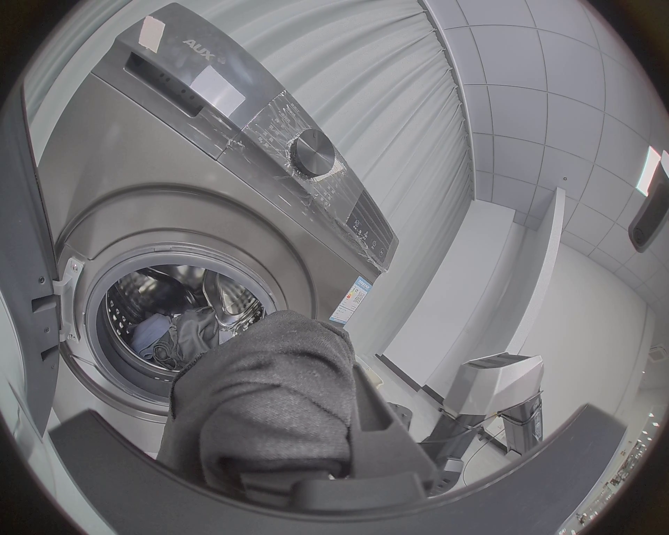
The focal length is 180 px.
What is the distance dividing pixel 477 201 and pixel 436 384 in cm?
277.7

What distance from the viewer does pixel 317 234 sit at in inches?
10.56

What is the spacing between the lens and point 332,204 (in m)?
0.256

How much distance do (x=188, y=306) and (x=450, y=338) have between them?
248.0 centimetres

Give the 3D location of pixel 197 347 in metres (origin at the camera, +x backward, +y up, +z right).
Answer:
(-0.333, -0.185, -0.314)

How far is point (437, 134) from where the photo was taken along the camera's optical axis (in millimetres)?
1219

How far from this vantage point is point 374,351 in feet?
6.801

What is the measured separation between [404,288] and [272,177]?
1.837 metres

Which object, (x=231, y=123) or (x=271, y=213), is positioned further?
(x=271, y=213)

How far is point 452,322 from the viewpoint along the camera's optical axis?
1949mm

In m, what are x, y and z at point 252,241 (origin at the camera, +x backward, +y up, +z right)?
(-0.227, 0.033, -0.109)

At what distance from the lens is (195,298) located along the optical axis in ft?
1.467

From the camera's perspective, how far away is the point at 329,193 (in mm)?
248

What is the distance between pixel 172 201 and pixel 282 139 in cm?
14.2

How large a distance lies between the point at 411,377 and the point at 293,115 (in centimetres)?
255.6

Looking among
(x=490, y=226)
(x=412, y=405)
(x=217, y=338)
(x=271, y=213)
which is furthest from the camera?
(x=490, y=226)

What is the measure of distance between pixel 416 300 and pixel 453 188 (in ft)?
4.706

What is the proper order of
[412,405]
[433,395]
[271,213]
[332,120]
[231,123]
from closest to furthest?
[231,123]
[271,213]
[332,120]
[412,405]
[433,395]

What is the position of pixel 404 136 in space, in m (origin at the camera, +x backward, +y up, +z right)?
(-1.010, 0.879, 0.473)

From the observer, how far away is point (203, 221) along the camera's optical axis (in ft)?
0.592

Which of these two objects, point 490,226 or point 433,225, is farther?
point 490,226

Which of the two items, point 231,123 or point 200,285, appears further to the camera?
point 200,285

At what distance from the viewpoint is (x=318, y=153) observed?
20.3 centimetres
